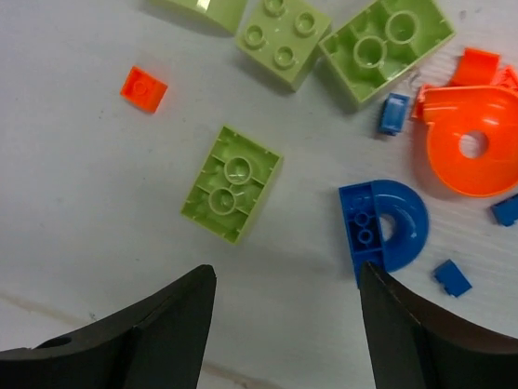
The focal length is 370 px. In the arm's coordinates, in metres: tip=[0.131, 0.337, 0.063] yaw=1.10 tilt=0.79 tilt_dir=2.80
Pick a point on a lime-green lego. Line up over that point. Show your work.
Lime-green lego: pixel (232, 186)
Going straight down, the gripper lands at: (299, 254)
Offset right in the picture ~ -0.028 m
Offset up in the picture ~ 0.035 m
Picture right, in the arm's axes = (cos(yaw), sin(yaw)) = (cos(1.10), sin(1.10)) = (0.454, 0.891)
Picture up, in the arm's axes = (-sin(yaw), cos(yaw)) = (-0.891, 0.454)
Move = offset right * picture right + offset up * picture up = -0.028 * (0.454, 0.891) + 0.035 * (-0.891, 0.454) = (-0.044, -0.009) m
Target = tip + move = (0.131, 0.337) + (-0.044, -0.009) = (0.087, 0.328) m
Distance to move = sqrt((-0.044)**2 + (-0.009)**2) = 0.045 m
Lined up before the move (within 0.02 m)? 0.045 >= 0.02, so no
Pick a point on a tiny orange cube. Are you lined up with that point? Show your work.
Tiny orange cube: pixel (141, 90)
Going straight down, the gripper lands at: (299, 254)
Offset right in the picture ~ -0.076 m
Offset up in the picture ~ 0.083 m
Picture right, in the arm's axes = (cos(yaw), sin(yaw)) = (cos(1.10), sin(1.10)) = (0.454, 0.891)
Picture up, in the arm's axes = (-sin(yaw), cos(yaw)) = (-0.891, 0.454)
Move = offset right * picture right + offset up * picture up = -0.076 * (0.454, 0.891) + 0.083 * (-0.891, 0.454) = (-0.108, -0.030) m
Target = tip + move = (0.131, 0.337) + (-0.108, -0.030) = (0.023, 0.307) m
Distance to move = sqrt((-0.108)**2 + (-0.030)**2) = 0.112 m
Lined up (within 0.02 m)? 0.112 >= 0.02, so no
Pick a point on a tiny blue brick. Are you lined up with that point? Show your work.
Tiny blue brick: pixel (449, 276)
Going straight down, the gripper lands at: (299, 254)
Offset right in the picture ~ 0.073 m
Offset up in the picture ~ -0.010 m
Picture right, in the arm's axes = (cos(yaw), sin(yaw)) = (cos(1.10), sin(1.10)) = (0.454, 0.891)
Picture up, in the arm's axes = (-sin(yaw), cos(yaw)) = (-0.891, 0.454)
Move = offset right * picture right + offset up * picture up = 0.073 * (0.454, 0.891) + (-0.010) * (-0.891, 0.454) = (0.042, 0.061) m
Target = tip + move = (0.131, 0.337) + (0.042, 0.061) = (0.173, 0.398) m
Distance to move = sqrt(0.042**2 + 0.061**2) = 0.074 m
Lined up (within 0.02 m)? 0.074 >= 0.02, so no
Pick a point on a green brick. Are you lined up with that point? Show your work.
Green brick: pixel (378, 45)
Going straight down, the gripper lands at: (299, 254)
Offset right in the picture ~ 0.037 m
Offset up in the picture ~ 0.093 m
Picture right, in the arm's axes = (cos(yaw), sin(yaw)) = (cos(1.10), sin(1.10)) = (0.454, 0.891)
Picture up, in the arm's axes = (-sin(yaw), cos(yaw)) = (-0.891, 0.454)
Move = offset right * picture right + offset up * picture up = 0.037 * (0.454, 0.891) + 0.093 * (-0.891, 0.454) = (-0.066, 0.075) m
Target = tip + move = (0.131, 0.337) + (-0.066, 0.075) = (0.065, 0.412) m
Distance to move = sqrt((-0.066)**2 + 0.075**2) = 0.100 m
Lined up (within 0.02 m)? 0.100 >= 0.02, so no
